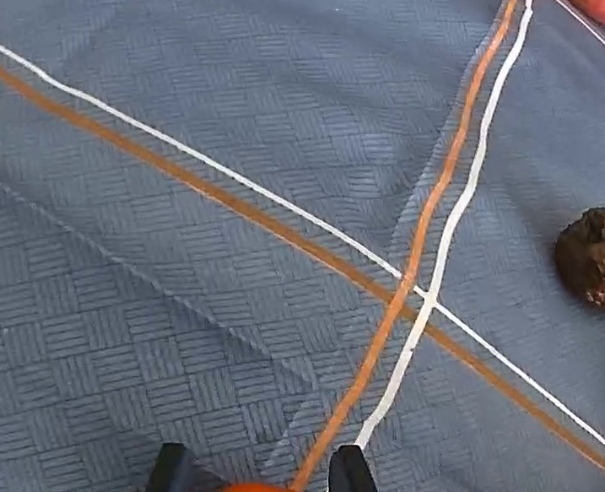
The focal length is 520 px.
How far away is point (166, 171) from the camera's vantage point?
142 millimetres

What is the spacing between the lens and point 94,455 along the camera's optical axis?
4.35 inches

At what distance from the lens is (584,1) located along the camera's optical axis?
0.827 ft

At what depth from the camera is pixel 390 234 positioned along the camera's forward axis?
15.8cm

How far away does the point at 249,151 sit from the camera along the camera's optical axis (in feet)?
0.500

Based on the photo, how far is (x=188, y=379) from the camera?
0.124 m

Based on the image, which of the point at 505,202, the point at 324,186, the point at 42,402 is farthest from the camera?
the point at 505,202

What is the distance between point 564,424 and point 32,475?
0.168 metres

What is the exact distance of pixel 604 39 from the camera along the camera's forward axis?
0.843 ft

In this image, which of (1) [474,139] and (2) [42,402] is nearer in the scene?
(2) [42,402]

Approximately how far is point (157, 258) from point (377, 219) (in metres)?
0.067

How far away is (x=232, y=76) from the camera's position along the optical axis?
160 mm

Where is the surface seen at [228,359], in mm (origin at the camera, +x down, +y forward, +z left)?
(29, 130, 19)

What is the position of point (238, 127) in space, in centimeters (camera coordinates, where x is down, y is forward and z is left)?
(-3.6, 15.4, 1.9)

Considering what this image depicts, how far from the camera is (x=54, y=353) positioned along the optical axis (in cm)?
11.6

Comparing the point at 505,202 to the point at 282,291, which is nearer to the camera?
the point at 282,291

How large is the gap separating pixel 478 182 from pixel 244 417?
0.376ft

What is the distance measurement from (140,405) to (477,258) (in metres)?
0.115

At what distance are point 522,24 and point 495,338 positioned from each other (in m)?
0.161

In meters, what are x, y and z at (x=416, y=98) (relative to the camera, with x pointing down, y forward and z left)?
(-0.055, 0.182, -0.042)

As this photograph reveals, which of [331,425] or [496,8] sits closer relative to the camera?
[331,425]

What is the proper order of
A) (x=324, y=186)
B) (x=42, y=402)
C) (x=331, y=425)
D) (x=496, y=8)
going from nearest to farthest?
(x=42, y=402)
(x=331, y=425)
(x=324, y=186)
(x=496, y=8)

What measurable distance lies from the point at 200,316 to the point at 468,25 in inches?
6.80
